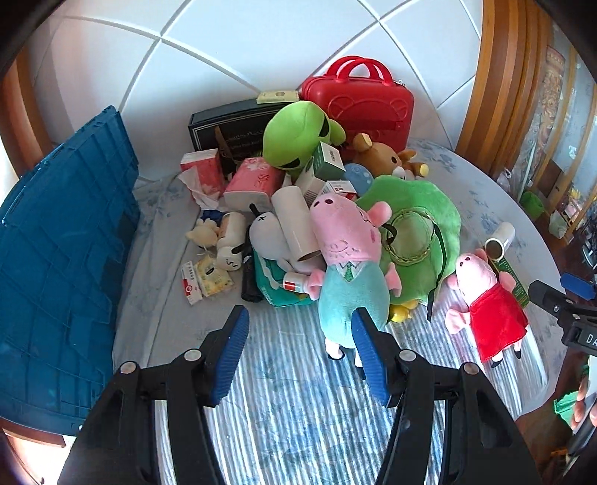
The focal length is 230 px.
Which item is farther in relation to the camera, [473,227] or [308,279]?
[473,227]

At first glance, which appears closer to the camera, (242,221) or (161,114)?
(242,221)

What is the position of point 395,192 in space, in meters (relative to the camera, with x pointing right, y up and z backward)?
(0.157, 0.097, -0.337)

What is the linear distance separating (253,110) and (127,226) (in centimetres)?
37.7

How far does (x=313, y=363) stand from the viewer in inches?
11.74

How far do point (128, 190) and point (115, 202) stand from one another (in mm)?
65

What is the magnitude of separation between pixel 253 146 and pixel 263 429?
0.57m

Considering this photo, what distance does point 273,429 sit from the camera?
24.0 cm

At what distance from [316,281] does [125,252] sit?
399 millimetres

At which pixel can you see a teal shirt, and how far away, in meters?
[347,269], 0.248 meters

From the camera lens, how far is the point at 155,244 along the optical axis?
434mm

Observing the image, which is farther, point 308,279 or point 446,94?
point 446,94

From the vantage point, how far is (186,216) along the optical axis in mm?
485

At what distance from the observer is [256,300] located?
350mm

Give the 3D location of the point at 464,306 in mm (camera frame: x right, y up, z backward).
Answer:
(299, -97, -325)

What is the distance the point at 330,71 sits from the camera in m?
0.45

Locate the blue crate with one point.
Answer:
[63, 239]

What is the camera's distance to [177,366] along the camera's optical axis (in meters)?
0.07

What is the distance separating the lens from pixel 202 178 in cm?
46.1
